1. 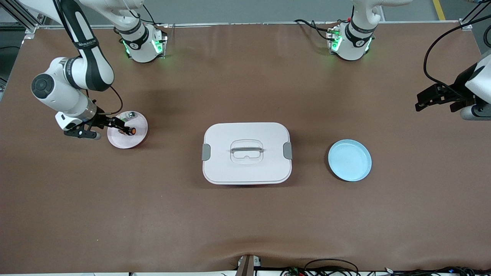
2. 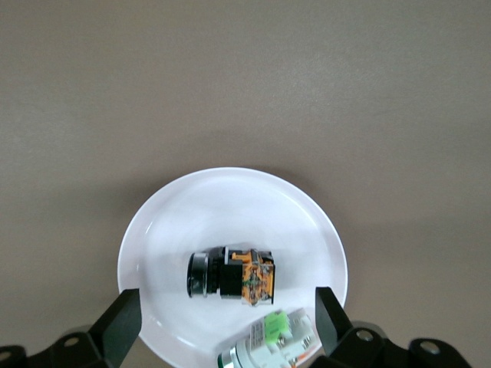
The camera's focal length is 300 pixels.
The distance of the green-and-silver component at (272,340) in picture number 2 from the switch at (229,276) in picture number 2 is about 62mm.
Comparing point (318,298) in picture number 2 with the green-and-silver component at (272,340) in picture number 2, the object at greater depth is the green-and-silver component at (272,340) in picture number 2.
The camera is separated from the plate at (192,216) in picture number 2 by 245mm.
